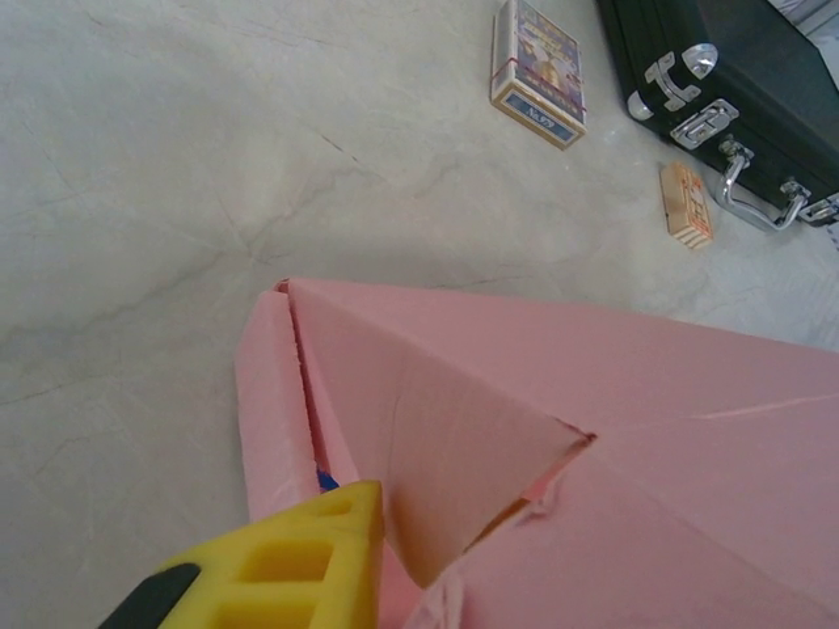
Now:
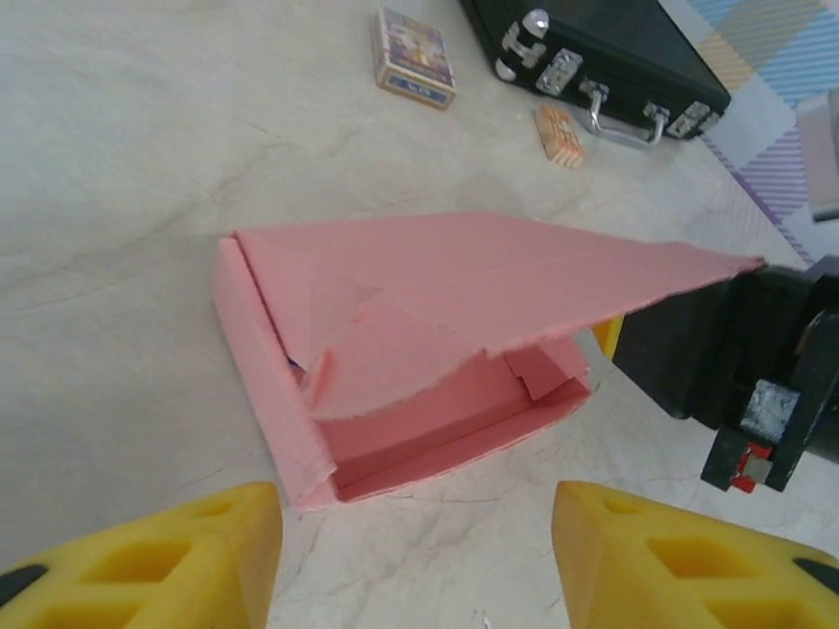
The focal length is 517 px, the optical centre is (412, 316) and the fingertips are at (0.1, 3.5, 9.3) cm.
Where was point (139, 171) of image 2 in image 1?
[149, 189]
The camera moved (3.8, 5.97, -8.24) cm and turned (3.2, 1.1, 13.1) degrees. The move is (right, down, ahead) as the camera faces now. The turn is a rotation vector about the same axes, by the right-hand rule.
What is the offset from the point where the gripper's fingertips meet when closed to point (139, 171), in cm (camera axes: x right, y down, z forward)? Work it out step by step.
Same point in image 1: (149, 189)
Lens distortion: small
Without the rotation = (149, 189) rotated by (-3.2, -1.1, -13.1) degrees = (120, 282)
Disparity in y = 282 − 171 = 111 px
Pixels from centre = 282 − 316 = -34 px
Depth = (focal length × move down − pixels from centre × move ahead) ÷ disparity = (517 × 5.97 − (-34) × (-8.24)) ÷ 111 = (3086.49 − 280.16) ÷ 111 = 2806.33 ÷ 111 = 25.3 cm
Right of the camera ≈ -13.5 cm
Down from the camera ≈ -7.2 cm
From the fingertips = (right, down, depth) − fingertips = (-13.5, -7.2, 25.3) − (0.1, 3.5, 9.3) = (-13.6, -10.7, 16.0) cm
If I closed now, would that point be between the fingertips? no
